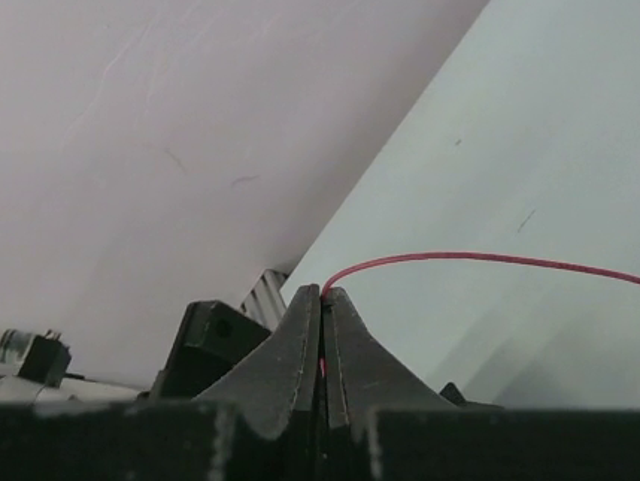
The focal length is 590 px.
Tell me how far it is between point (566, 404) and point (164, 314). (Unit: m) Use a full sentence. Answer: distance from point (566, 404) to point (164, 314) is roughly 0.59 m
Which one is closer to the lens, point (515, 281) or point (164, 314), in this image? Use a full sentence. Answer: Between point (515, 281) and point (164, 314), the one more in the foreground is point (515, 281).
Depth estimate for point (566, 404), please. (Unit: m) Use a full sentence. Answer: Judging by eye, point (566, 404) is 0.47 m from the camera.
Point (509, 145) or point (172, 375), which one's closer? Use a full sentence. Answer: Looking at point (172, 375) and point (509, 145), the camera sits closer to point (172, 375).
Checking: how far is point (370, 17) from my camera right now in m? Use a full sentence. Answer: Measured from the camera, point (370, 17) is 0.69 m away.
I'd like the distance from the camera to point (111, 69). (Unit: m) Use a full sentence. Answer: In camera coordinates, point (111, 69) has a depth of 0.63 m.
